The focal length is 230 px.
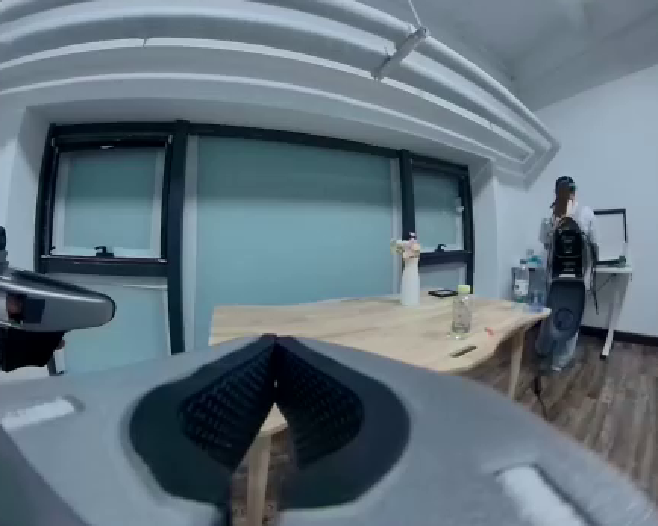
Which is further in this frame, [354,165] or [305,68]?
[354,165]

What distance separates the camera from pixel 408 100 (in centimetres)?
113.5

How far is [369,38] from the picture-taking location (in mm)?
808

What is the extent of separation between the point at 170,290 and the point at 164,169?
0.591 m

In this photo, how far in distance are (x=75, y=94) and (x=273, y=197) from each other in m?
1.026

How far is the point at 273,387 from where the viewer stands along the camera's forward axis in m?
0.106

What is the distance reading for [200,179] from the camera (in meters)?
0.937

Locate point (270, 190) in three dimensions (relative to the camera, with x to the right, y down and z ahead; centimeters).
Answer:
(-29.4, -37.7, 111.6)

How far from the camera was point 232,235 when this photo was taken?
104.9 cm

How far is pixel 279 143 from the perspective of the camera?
1110 millimetres

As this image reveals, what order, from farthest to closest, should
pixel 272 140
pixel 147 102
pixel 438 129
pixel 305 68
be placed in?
pixel 438 129, pixel 272 140, pixel 305 68, pixel 147 102

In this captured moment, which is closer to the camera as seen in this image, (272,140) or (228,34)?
(228,34)

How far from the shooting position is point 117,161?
2.378 feet

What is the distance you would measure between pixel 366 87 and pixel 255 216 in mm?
890

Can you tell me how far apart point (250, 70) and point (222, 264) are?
0.907 meters

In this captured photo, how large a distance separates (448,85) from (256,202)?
1.322m

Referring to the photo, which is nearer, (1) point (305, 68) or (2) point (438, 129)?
(1) point (305, 68)

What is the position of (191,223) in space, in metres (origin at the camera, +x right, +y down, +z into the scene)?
(-0.643, -0.177, 0.939)

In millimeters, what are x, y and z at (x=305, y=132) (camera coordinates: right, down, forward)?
(-104, -706, 1121)

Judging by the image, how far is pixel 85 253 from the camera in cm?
70.4

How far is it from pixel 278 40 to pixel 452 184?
1.766m

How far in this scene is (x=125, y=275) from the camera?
78.6cm

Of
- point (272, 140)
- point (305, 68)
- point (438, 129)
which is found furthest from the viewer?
point (438, 129)
